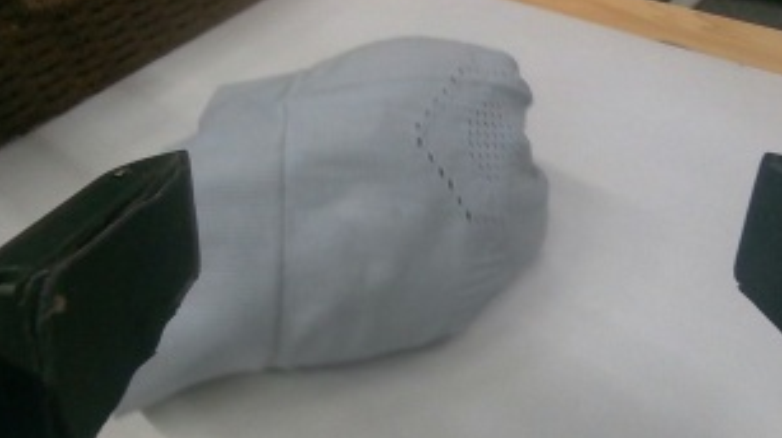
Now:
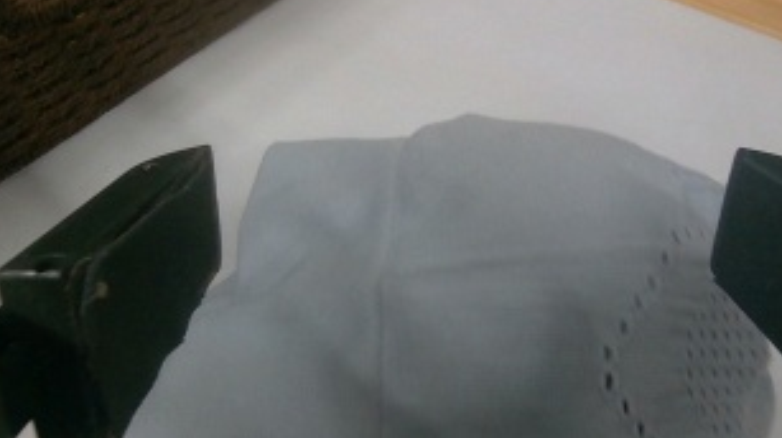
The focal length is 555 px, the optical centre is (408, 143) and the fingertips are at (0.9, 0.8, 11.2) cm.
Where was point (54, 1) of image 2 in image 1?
[56, 2]
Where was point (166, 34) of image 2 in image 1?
[140, 37]
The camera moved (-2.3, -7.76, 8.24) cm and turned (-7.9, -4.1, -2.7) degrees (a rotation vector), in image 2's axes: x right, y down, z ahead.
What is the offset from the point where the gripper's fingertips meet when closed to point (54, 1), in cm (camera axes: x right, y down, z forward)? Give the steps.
In image 1: (56, 2)
Lens distortion: small
With the camera's turn undone = (56, 2) rotated by (7.9, 4.1, 2.7) degrees = (103, -91)
Shift in y = -91 - 1 = -92 px
Pixels from centre = -91 - 143 = -234 px
Depth = (focal length · move down - pixels from centre · move ahead) / shift = (555 · (-7.76) - (-234) · 8.24) / (-92) = (-4306.8 - (-1928.16)) / (-92) = -2378.64 / (-92) = 25.9 cm
Right of the camera ≈ -16.7 cm
Down from the camera ≈ -6.7 cm
From the fingertips = (right, down, depth) - fingertips = (-16.7, -6.7, 25.9) - (0.9, 0.8, 11.2) = (-17.6, -7.5, 14.7) cm
Between the fingers? no
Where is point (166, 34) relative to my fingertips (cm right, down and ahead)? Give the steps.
In image 1: (140, 37)
Lens distortion: small
With the camera's turn undone = (140, 37) rotated by (7.9, 4.1, 2.7) degrees = (185, -52)
Shift in y = -52 - 34 = -86 px
Pixels from centre = -52 - 143 = -195 px
Depth = (focal length · move down - pixels from centre · move ahead) / shift = (555 · (-7.76) - (-195) · 8.24) / (-86) = (-4306.8 - (-1606.8)) / (-86) = -2700 / (-86) = 31.4 cm
Right of the camera = (x - centre x) · depth / focal length = (166 - 408) · 31.4 / 555 = -13.7 cm
Down from the camera = (y - centre y) · depth / focal length = (34 - 143) · 31.4 / 555 = -6.2 cm
From the fingertips = (right, down, depth) - fingertips = (-13.7, -6.2, 31.4) - (0.9, 0.8, 11.2) = (-14.6, -7.0, 20.2) cm
Between the fingers? no
